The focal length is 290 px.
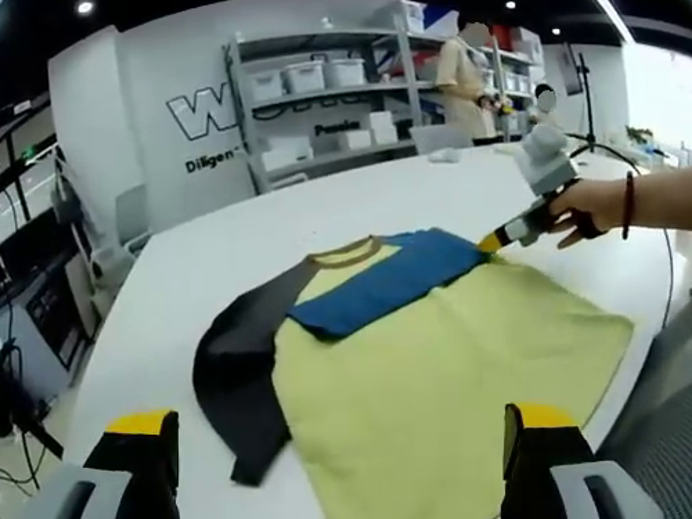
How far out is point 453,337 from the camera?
28.0 cm

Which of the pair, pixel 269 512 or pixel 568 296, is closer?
pixel 269 512

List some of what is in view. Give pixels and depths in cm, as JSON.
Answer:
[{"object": "big white table", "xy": [230, 245], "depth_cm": 64.6}, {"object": "yellow garment", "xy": [438, 392], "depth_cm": 22.5}, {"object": "dark sleeve", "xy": [235, 377], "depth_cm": 26.6}]

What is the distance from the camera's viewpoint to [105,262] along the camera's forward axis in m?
1.758

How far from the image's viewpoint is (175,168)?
86.43 inches

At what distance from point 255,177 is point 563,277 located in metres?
2.620

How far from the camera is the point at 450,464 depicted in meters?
0.163

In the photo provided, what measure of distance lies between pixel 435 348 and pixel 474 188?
601 millimetres

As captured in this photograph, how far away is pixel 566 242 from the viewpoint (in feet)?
1.045

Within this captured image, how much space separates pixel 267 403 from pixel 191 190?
8.461 feet

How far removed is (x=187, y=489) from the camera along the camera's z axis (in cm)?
15.9

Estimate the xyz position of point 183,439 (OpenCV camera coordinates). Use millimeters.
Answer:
(-153, 168, 207)

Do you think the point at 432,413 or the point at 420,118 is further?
the point at 420,118

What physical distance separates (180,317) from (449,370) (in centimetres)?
38.9

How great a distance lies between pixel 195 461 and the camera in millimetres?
186

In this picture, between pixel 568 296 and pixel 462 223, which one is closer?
pixel 568 296

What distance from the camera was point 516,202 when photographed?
1.982 feet

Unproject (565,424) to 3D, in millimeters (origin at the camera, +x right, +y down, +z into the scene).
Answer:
(81, 57, 71)
